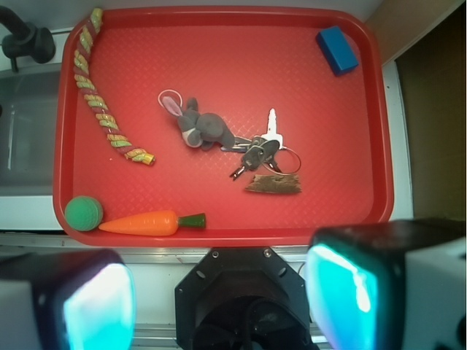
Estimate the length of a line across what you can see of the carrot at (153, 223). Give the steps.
Real span ≈ 11.8 cm
Edge pixels: (101, 223), (205, 223)
Span in pixels = 205 − 101 = 104 px
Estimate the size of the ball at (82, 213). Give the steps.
Real span ≈ 4.1 cm
Edge pixels: (64, 213), (103, 213)
Span in pixels = 103 − 64 = 39 px
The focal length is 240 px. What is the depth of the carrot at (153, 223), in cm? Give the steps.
Depth = focal length × real span ÷ span in pixels = 240 × 11.8 ÷ 104 = 27.2 cm
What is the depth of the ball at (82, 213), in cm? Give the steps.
Depth = focal length × real span ÷ span in pixels = 240 × 4.1 ÷ 39 = 25.2 cm
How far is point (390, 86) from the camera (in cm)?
30.8
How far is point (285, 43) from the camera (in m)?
0.306
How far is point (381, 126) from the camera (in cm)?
28.9
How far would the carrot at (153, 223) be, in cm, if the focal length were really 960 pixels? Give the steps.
Depth = focal length × real span ÷ span in pixels = 960 × 11.8 ÷ 104 = 108.9 cm
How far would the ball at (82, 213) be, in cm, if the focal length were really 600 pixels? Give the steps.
Depth = focal length × real span ÷ span in pixels = 600 × 4.1 ÷ 39 = 63.1 cm
